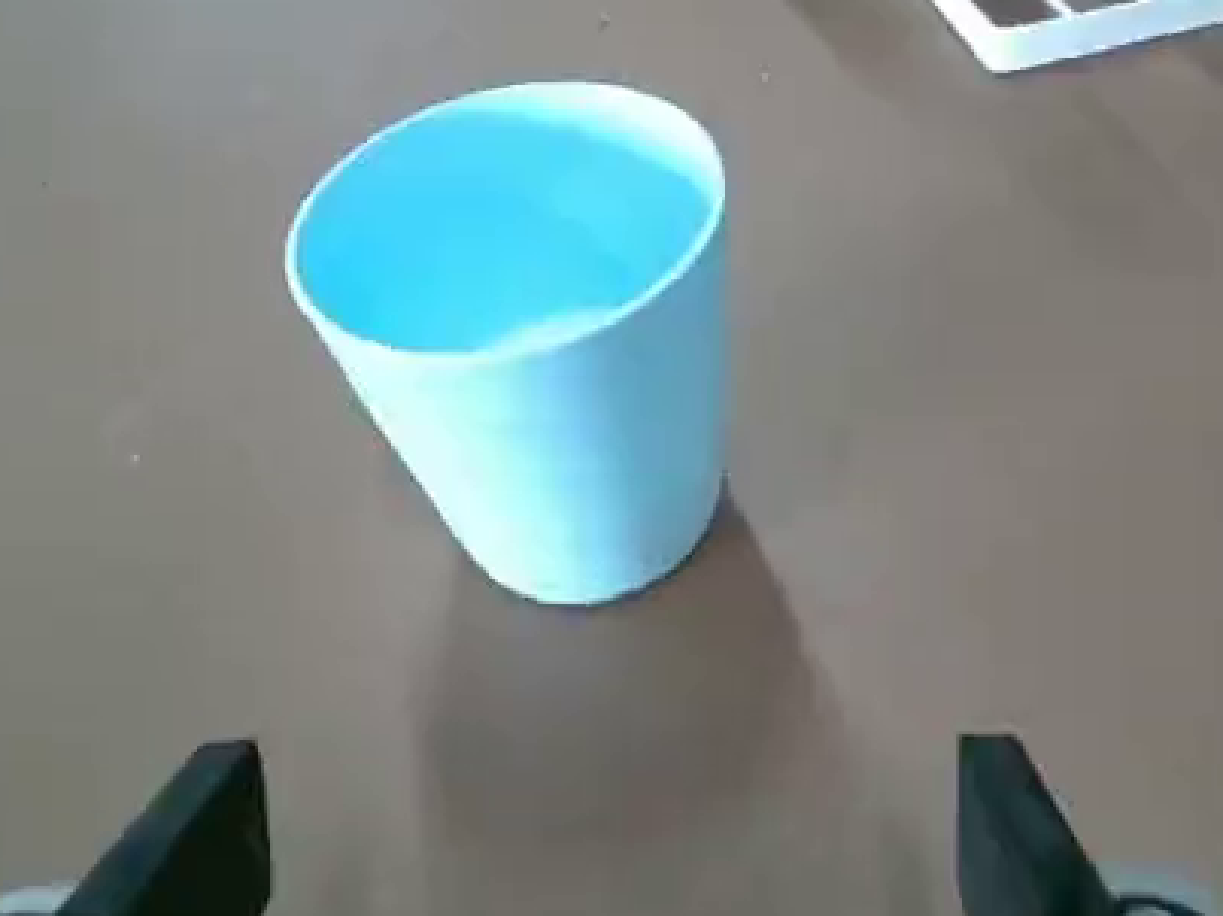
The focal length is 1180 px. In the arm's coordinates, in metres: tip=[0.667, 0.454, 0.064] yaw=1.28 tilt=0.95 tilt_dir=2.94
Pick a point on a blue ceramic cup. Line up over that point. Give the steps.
Blue ceramic cup: pixel (547, 359)
Where the gripper would land: (678, 914)
Gap right in the picture ≈ -0.010 m
Gap up in the picture ≈ 0.050 m
Picture right, in the arm's axes = (cos(yaw), sin(yaw)) = (cos(1.28), sin(1.28)) = (0.287, 0.958)
Picture up, in the arm's axes = (-sin(yaw), cos(yaw)) = (-0.958, 0.287)
Move = gap right · picture right + gap up · picture up = -0.010 · (0.287, 0.958) + 0.050 · (-0.958, 0.287) = (-0.051, 0.005) m
Goal = tip + move = (0.667, 0.454) + (-0.051, 0.005) = (0.616, 0.459) m
Length of the move = √((-0.051)² + 0.005²) = 0.051 m
Lined up already (within 0.02 m)? 0.051 ≥ 0.02, so no
